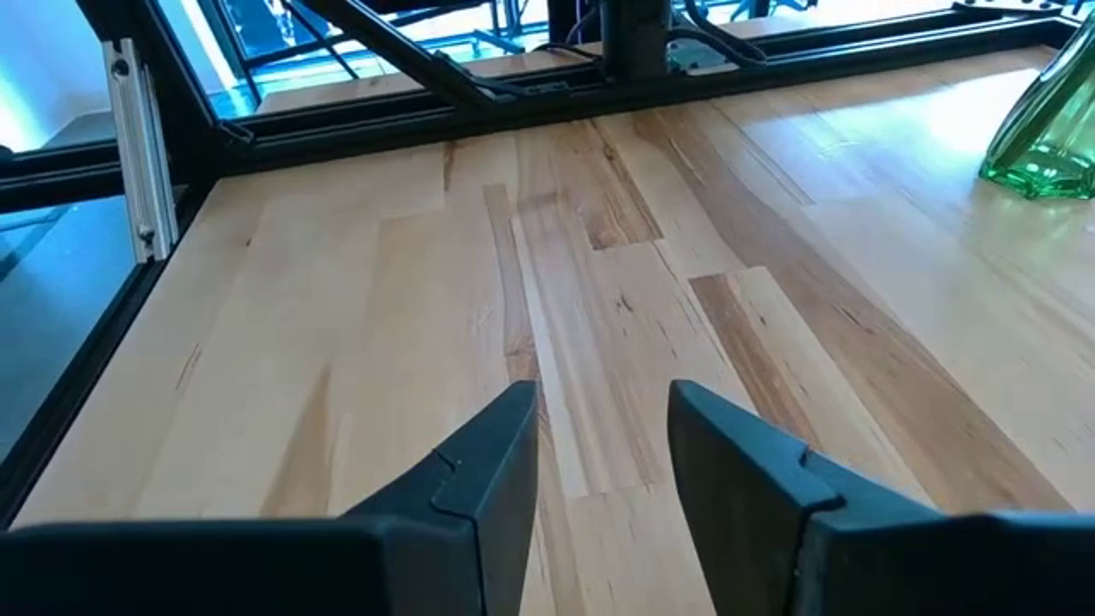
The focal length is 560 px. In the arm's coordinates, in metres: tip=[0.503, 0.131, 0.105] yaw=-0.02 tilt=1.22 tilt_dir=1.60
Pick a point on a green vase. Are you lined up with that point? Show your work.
Green vase: at (1039, 159)
Spot straight below the gripper: below the image
Gap right in the image ≈ 0.264 m
Gap up in the image ≈ 0.237 m
Image right, in the arm's axes = (cos(yaw), sin(yaw)) = (cos(-0.02), sin(-0.02)) = (1.000, -0.020)
Image up, in the arm's axes = (-sin(yaw), cos(yaw)) = (0.020, 1.000)
Move = gap right × image right + gap up × image up = 0.264 × (1.000, -0.020) + 0.237 × (0.020, 1.000) = (0.269, 0.232) m
Goal = tip + move = (0.503, 0.131) + (0.269, 0.232) = (0.772, 0.363) m
Distance to move = √(0.269² + 0.232²) = 0.355 m
Lined up (within 0.02 m)? 0.355 ≥ 0.02, so no
